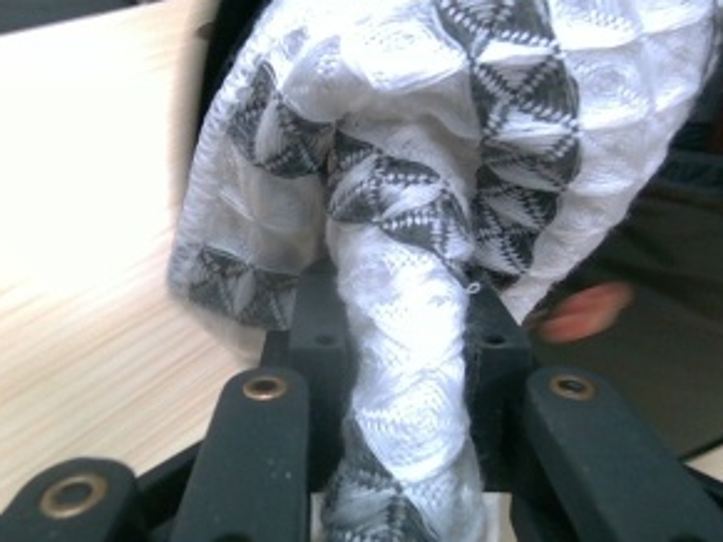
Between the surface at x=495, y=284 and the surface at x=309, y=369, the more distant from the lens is the surface at x=495, y=284.
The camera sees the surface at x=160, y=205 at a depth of 26.3 centimetres.
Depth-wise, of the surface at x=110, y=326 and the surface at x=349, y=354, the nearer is the surface at x=349, y=354.
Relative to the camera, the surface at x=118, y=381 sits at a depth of 19.3 centimetres.
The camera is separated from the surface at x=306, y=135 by 8.5 centimetres.
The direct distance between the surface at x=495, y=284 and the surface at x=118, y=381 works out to 15.2 centimetres.
